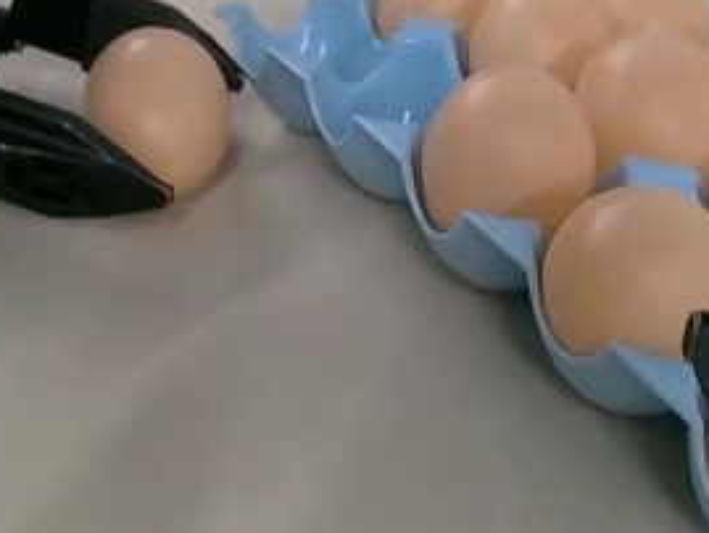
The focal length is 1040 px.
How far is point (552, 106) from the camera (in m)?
0.243
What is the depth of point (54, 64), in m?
0.345
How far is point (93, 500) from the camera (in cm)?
20.6
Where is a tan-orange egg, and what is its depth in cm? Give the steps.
Position in the image: (507, 146)
Endpoints: (423, 150), (594, 150)
Size in the image = 594 - 423 = 171 px
Actual size ≈ 4.0 cm
Depth = focal length × actual size / size in the image = 1040 × 4.0 / 171 = 24.3 cm
